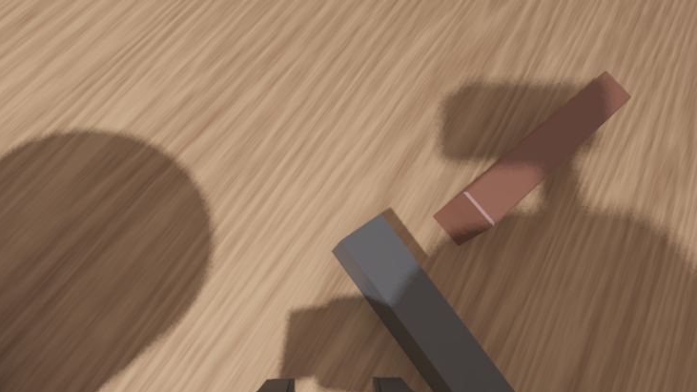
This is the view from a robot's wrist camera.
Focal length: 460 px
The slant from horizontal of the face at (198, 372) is 0°.
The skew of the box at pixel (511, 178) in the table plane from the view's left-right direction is 42°.
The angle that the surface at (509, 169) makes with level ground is 0°.
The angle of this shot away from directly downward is 28°.
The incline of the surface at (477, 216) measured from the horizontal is 89°.
